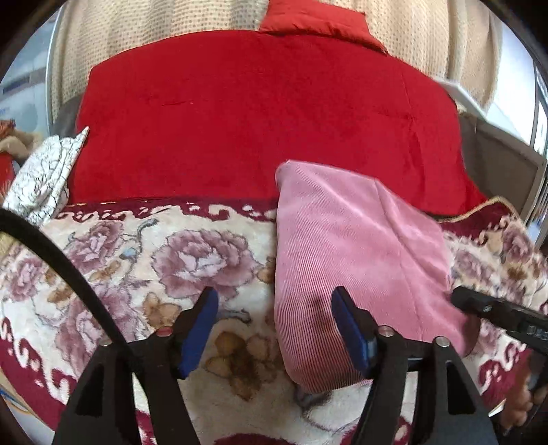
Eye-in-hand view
**Of the two, the pink corduroy garment at (360,239) and the red quilt at (257,119), which is closest to the camera?**
The pink corduroy garment

**Of the two, the spot at (391,150) and the spot at (273,335), which is closest to the camera?**
The spot at (273,335)

**Of the two, the spot at (275,164) and the spot at (331,213), which is closest to the camera?**
The spot at (331,213)

**Of the two, the spot at (329,284) and the spot at (317,71), which is closest to the camera?**
The spot at (329,284)

**please estimate depth for the spot at (160,93)**
About 39.3 cm

